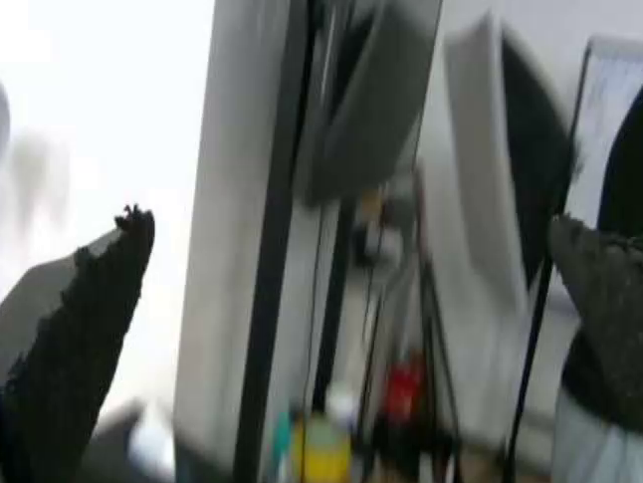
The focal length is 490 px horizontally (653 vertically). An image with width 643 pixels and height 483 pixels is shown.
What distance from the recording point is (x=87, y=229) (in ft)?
2.83

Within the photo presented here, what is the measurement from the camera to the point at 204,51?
0.75 m

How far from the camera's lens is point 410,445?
231.1cm

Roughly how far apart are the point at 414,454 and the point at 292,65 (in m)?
1.83

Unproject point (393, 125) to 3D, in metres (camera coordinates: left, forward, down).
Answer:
(-0.161, 1.075, -0.193)

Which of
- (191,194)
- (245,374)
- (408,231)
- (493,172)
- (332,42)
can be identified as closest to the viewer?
(332,42)

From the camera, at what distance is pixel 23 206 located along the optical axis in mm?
912

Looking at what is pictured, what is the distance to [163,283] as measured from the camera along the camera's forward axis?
0.82 m

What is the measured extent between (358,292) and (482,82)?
0.77 m

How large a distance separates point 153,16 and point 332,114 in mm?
330

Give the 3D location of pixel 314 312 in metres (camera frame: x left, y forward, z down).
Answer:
(0.021, 1.309, 0.144)

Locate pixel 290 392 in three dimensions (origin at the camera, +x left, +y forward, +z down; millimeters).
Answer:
(76, 1174, 275)

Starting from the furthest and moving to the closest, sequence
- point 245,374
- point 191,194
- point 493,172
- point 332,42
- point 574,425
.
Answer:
point 493,172
point 574,425
point 245,374
point 191,194
point 332,42

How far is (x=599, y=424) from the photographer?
3.564 ft

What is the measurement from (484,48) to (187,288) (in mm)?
1079

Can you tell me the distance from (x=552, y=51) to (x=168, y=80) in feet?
9.01

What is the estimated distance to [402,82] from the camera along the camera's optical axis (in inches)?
42.22

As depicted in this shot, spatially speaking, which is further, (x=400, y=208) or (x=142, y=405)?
(x=400, y=208)

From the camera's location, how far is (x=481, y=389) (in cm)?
290.9

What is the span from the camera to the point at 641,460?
3.361 ft

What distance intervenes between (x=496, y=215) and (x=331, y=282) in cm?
66.5

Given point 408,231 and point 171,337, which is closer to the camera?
point 171,337

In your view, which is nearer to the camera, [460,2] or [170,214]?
[170,214]
